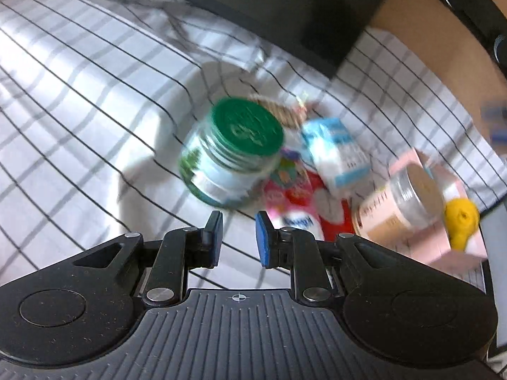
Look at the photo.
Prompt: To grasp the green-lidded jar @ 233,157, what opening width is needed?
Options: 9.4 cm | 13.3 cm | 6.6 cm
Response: 9.4 cm

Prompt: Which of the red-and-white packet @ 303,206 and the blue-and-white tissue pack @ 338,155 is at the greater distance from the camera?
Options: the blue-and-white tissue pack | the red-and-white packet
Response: the blue-and-white tissue pack

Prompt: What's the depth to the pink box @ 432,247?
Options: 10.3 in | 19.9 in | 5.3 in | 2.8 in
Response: 10.3 in

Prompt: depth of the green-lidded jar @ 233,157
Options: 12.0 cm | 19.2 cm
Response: 19.2 cm

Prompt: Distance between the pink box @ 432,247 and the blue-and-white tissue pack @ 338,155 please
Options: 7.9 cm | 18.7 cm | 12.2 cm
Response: 18.7 cm

